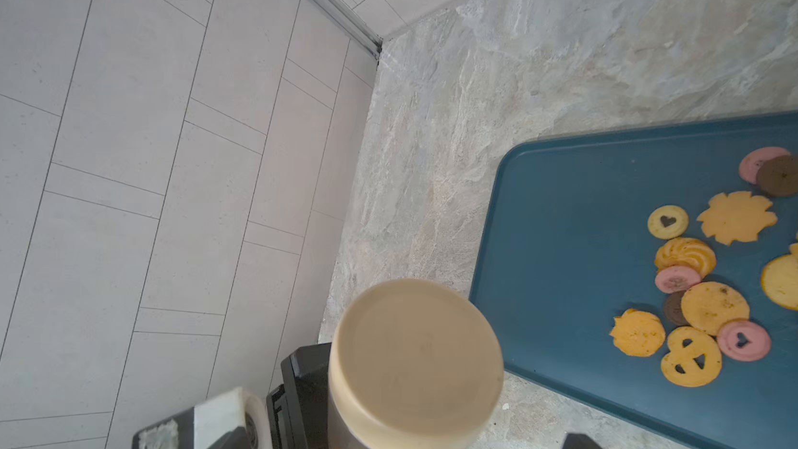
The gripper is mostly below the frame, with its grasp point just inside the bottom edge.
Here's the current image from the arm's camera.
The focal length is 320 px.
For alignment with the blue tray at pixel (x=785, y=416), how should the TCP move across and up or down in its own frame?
Right: 11.6 inches, then down: 4.8 inches
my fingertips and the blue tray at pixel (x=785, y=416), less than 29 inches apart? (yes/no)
Yes
